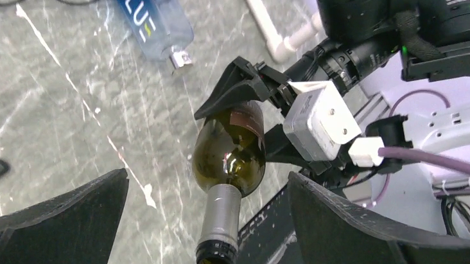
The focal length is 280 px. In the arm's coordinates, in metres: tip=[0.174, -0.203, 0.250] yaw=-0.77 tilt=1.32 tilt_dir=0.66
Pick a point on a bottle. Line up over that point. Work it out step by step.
Bottle: pixel (229, 155)
Spot straight below the gripper: (121, 222)
Error right in the image ≈ 0.057 m
Error up in the image ≈ 0.046 m
Image right, in the arm's axes = (cos(yaw), sin(yaw)) = (cos(-0.77), sin(-0.77)) = (0.718, -0.696)
Image up, in the arm's axes = (-sin(yaw), cos(yaw)) = (0.696, 0.718)
Move = error right * image right + error up * image up = 0.057 * (0.718, -0.696) + 0.046 * (0.696, 0.718) = (0.073, -0.007) m
Target = tip + move = (0.174, -0.203) + (0.073, -0.007) = (0.247, -0.210) m
Length of the move = sqrt(0.073^2 + (-0.007)^2) = 0.073 m
Lined up before the move (within 0.02 m)? 0.073 >= 0.02, so no
